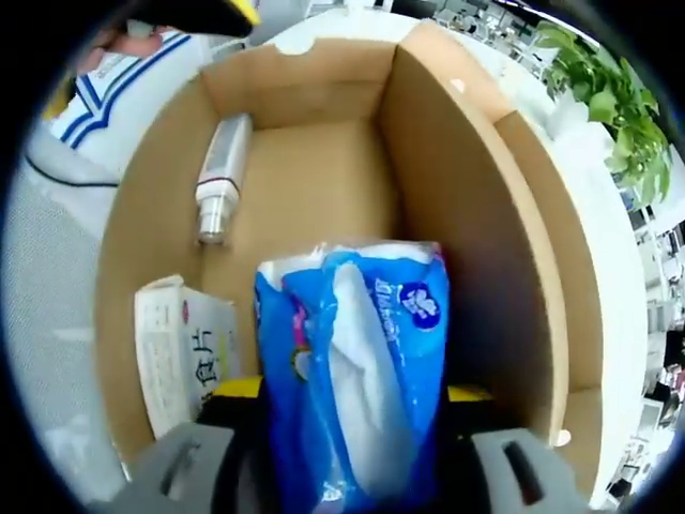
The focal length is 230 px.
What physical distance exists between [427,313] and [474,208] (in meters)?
0.048

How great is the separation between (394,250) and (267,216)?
94 mm

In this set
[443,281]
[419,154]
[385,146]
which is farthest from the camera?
[385,146]

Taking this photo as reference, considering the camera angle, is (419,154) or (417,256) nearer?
(417,256)

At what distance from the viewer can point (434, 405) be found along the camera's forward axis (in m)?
0.066

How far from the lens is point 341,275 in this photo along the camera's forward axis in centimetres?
8.2

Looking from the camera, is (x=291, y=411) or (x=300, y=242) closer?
(x=291, y=411)

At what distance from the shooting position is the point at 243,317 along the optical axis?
0.123 metres

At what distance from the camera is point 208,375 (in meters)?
0.079

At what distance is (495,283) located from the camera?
75mm

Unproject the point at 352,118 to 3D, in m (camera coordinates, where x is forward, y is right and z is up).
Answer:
(0.173, 0.000, 0.146)

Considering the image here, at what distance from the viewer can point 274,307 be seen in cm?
9.2

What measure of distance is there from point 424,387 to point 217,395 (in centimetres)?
8.4

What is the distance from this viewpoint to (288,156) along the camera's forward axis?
15.8cm

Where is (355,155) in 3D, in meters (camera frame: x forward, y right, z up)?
(0.164, 0.003, 0.096)

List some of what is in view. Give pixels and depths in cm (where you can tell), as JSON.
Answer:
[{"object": "tissue pack", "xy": [353, 364], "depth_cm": 6.9}, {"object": "white printed carton", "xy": [182, 360], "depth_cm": 6.2}, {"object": "striped sleeve", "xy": [118, 86]}, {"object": "box floor", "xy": [310, 193], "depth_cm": 15.0}, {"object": "silver tube", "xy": [219, 176], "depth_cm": 12.0}]

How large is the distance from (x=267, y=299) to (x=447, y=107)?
12.6 centimetres

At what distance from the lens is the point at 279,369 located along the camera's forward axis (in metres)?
0.080
